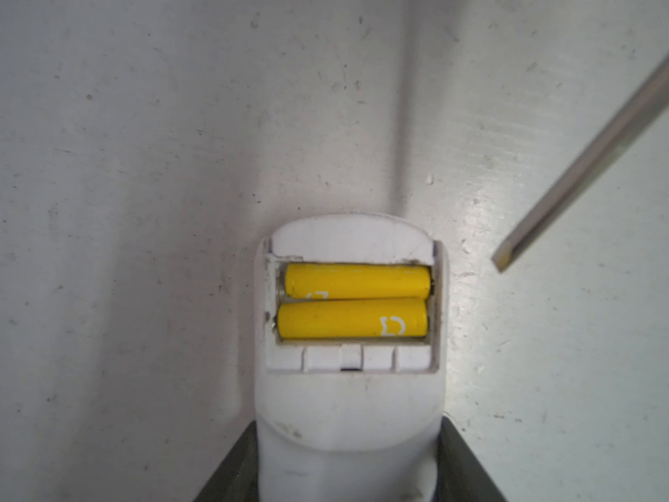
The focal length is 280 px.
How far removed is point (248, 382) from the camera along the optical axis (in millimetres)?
100

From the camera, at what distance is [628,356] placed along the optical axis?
0.10m

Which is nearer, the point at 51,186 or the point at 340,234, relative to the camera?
the point at 340,234

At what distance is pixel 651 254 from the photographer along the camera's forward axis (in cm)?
10.0

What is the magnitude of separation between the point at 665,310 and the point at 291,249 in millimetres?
136

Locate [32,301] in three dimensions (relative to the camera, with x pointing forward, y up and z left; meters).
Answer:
(0.104, -0.018, 0.110)

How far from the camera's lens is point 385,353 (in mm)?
75

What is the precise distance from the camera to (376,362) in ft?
0.24

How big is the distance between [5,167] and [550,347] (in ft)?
0.68

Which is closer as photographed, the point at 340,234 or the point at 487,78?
the point at 340,234

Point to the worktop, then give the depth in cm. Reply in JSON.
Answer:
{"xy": [82, 175], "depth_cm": 10.7}

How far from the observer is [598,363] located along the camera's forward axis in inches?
3.84

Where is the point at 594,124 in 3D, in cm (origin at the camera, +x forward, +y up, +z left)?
(10.4, 4.3, -9.4)

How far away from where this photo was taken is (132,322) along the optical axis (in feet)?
0.34

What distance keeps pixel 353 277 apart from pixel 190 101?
0.285ft

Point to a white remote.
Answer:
(346, 412)

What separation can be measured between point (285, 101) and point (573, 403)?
146 mm

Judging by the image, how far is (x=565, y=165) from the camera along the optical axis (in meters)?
0.10
